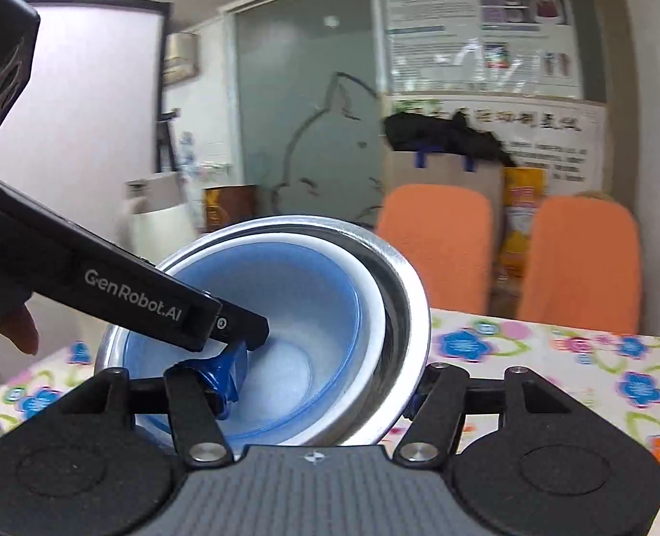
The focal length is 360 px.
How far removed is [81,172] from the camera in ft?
1.910

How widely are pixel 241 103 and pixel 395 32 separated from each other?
0.915 metres

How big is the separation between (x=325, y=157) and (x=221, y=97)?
2.469 ft

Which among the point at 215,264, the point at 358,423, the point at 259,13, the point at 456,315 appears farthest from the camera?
the point at 259,13

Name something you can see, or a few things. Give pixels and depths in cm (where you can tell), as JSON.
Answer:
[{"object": "blue bowl", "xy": [297, 311], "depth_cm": 15.1}, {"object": "steel bowl", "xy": [413, 311]}]

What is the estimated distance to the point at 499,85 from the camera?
113.5 cm

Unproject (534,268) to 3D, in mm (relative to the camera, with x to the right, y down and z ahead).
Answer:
(548, 2, 854)

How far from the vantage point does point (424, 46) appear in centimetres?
121.0

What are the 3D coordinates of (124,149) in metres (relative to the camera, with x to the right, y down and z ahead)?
(-0.449, -0.260, 0.664)

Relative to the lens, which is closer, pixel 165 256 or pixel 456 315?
pixel 165 256

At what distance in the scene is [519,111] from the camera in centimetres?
113.3

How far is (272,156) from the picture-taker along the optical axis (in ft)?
5.811

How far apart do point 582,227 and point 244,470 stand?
103.6 centimetres

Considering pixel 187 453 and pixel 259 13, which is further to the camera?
pixel 259 13

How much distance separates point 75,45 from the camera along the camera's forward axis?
1.514 feet

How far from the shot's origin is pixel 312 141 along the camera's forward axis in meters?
1.639

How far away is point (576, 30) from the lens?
2.884 feet

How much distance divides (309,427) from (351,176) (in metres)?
1.592
